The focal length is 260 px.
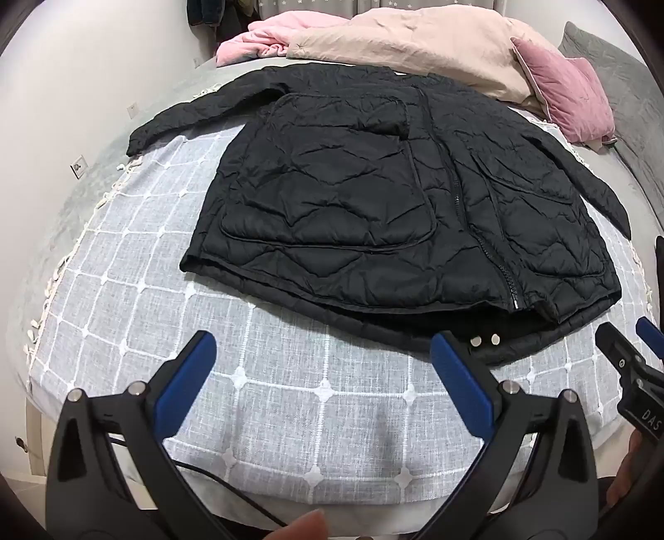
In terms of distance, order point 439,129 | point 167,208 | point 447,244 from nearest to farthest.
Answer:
point 447,244 → point 167,208 → point 439,129

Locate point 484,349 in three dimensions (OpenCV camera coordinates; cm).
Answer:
(14.0, 7.3, 18.0)

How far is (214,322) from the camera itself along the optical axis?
21.0cm

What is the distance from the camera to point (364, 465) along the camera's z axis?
150 millimetres

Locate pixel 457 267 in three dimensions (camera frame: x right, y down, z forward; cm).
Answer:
(10.8, 0.2, 18.4)

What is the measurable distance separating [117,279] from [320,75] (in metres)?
0.55

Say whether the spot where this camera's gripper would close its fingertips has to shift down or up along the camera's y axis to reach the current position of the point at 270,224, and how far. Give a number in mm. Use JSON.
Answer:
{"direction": "up", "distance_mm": 72}

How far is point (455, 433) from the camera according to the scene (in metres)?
0.16

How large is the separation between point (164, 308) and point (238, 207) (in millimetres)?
125

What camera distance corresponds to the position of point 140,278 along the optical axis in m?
0.23

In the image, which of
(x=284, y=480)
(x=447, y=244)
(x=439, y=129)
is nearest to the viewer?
(x=284, y=480)

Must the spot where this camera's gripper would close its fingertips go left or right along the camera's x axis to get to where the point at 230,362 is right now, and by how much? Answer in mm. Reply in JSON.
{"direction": "left", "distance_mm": 77}

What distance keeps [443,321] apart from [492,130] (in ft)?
1.45

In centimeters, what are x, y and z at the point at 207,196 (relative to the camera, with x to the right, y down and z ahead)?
(-13.1, -7.7, 26.1)

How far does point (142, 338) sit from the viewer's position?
196mm

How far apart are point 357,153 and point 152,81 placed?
1542 millimetres

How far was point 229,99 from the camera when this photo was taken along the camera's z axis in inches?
14.70

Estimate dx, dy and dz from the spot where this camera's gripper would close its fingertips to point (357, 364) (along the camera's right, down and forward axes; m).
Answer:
(0.028, 0.046, 0.064)

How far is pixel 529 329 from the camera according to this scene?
7.46 inches

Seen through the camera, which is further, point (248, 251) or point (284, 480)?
point (248, 251)

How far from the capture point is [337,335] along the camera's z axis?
207 mm

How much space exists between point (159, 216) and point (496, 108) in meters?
0.78

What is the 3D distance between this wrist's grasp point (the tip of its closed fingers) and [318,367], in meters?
0.08

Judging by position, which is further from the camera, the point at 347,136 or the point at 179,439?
the point at 347,136

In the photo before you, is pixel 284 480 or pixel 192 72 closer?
pixel 284 480

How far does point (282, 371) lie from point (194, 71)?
3.157 ft

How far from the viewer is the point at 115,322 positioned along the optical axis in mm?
201
